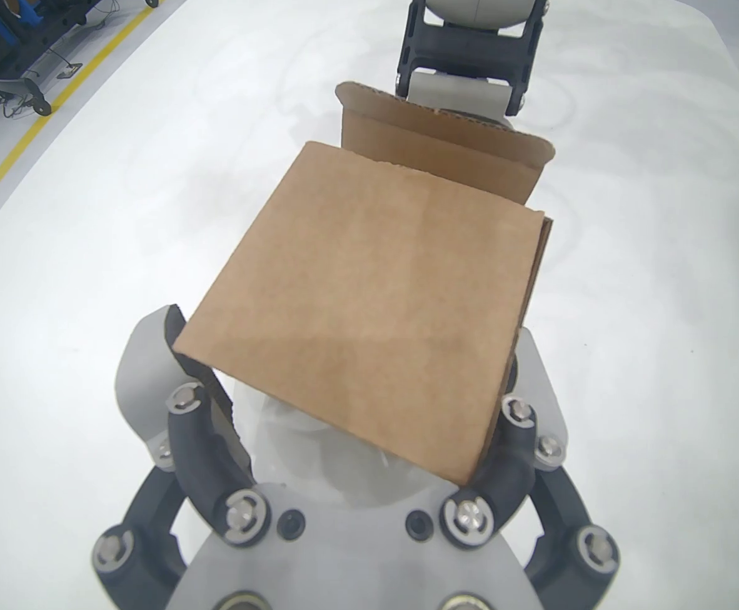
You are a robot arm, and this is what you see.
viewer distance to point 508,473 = 0.07 m.
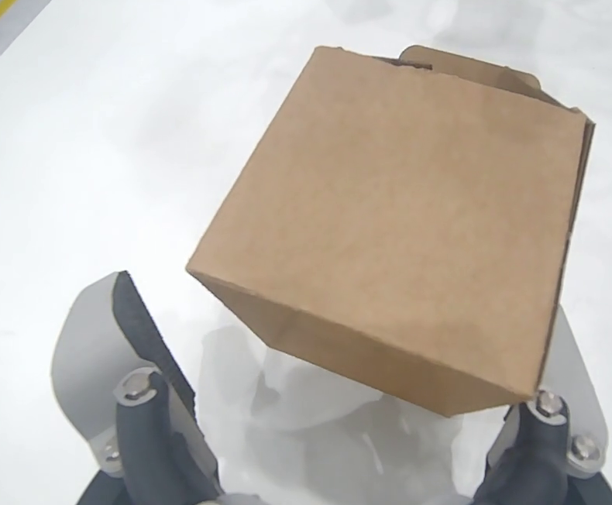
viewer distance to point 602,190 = 0.17 m.
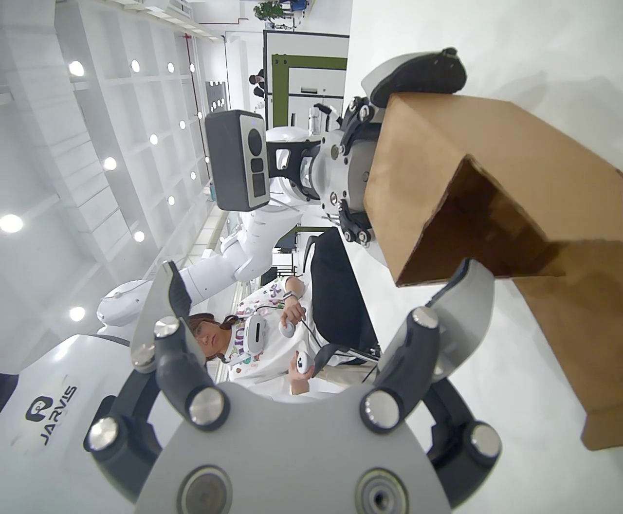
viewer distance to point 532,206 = 0.07 m.
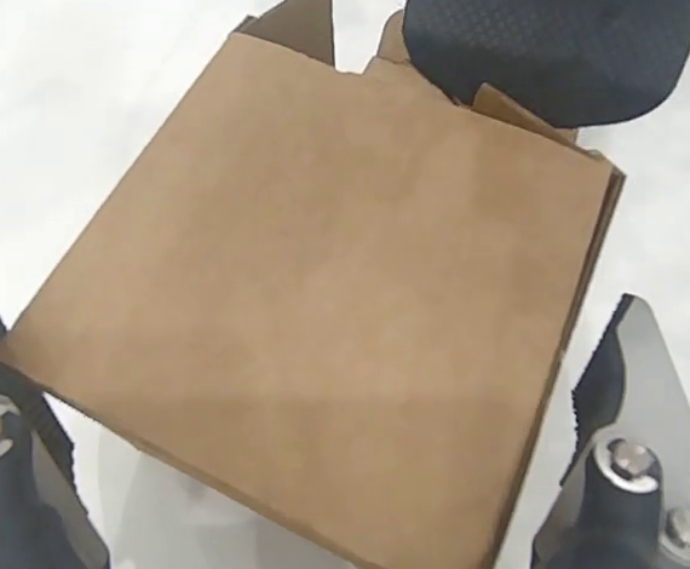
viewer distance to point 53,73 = 0.22 m.
